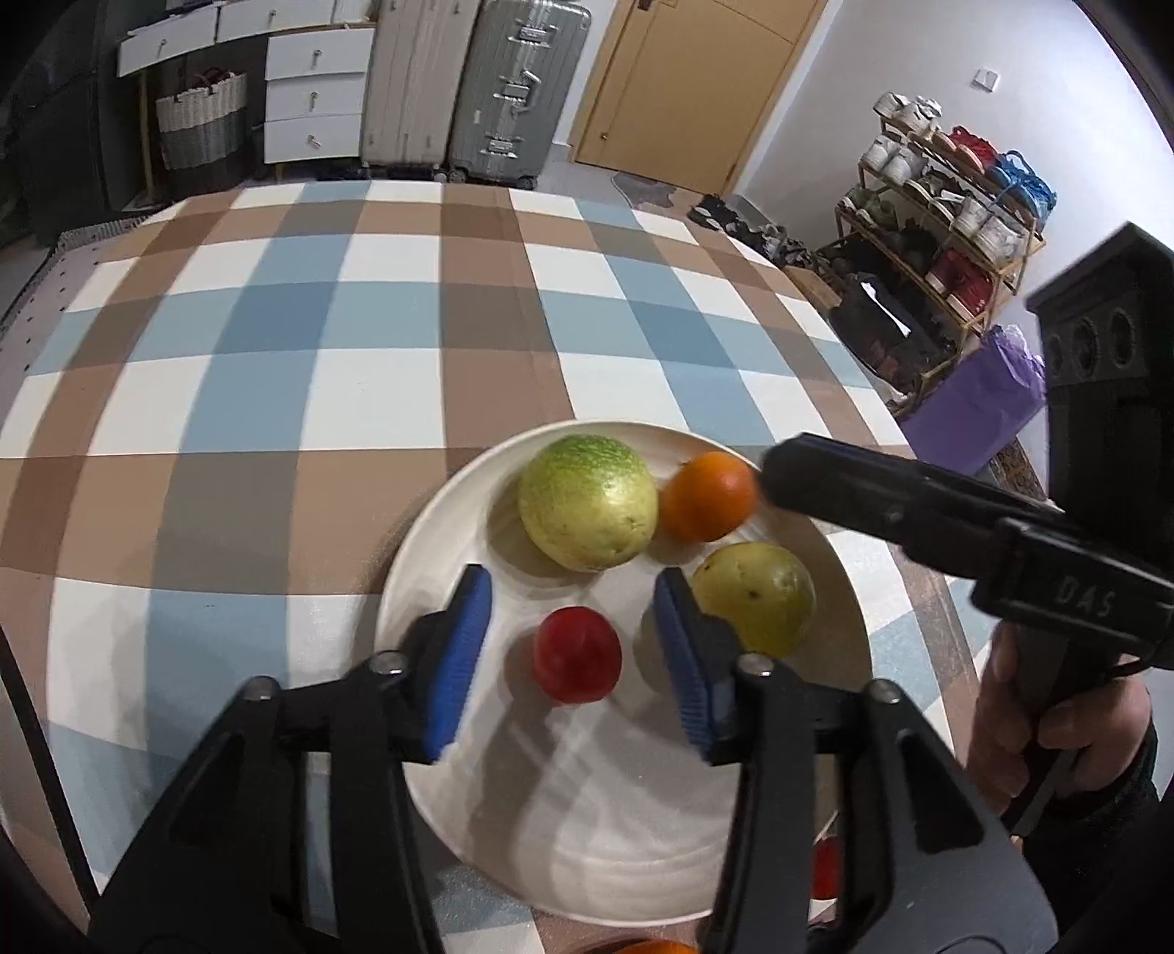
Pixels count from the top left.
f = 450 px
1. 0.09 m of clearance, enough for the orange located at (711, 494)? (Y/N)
Y.
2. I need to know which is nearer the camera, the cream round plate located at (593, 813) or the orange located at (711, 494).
The cream round plate.
